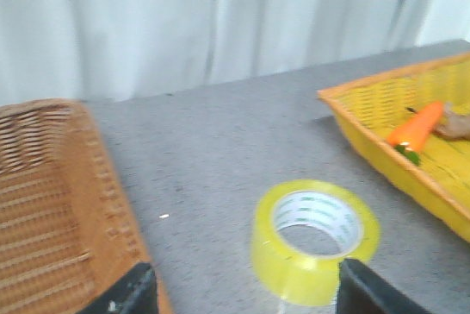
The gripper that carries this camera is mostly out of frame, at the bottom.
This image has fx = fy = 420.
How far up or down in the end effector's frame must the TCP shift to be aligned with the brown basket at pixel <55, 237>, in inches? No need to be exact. down by 4 inches
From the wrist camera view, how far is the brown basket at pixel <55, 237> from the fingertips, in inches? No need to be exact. 12 inches
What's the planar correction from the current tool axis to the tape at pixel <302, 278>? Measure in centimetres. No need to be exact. right by 5 centimetres; down by 12 centimetres
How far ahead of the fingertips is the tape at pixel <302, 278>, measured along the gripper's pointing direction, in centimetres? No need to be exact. 20 centimetres
